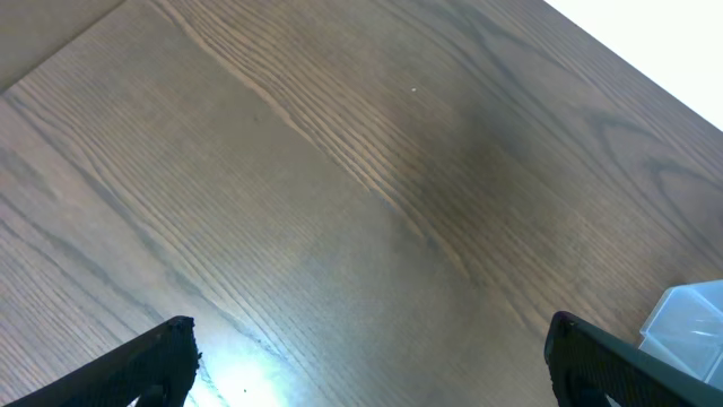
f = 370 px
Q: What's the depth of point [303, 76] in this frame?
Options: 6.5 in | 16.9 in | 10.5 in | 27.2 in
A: 16.9 in
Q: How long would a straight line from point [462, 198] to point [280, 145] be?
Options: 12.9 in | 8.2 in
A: 8.2 in
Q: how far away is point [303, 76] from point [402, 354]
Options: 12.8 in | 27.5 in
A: 12.8 in
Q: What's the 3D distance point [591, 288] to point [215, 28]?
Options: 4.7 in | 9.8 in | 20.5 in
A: 20.5 in
